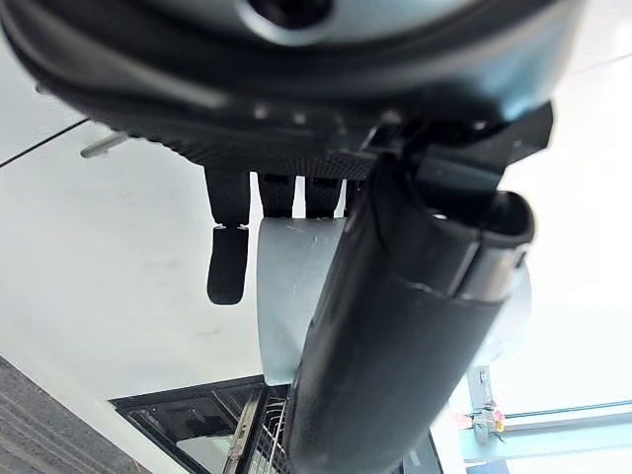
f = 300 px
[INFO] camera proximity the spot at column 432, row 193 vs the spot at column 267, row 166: spot at column 432, row 193
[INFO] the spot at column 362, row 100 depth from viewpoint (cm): 4.6
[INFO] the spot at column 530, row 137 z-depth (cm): 5.5
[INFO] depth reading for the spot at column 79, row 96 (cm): 4.8
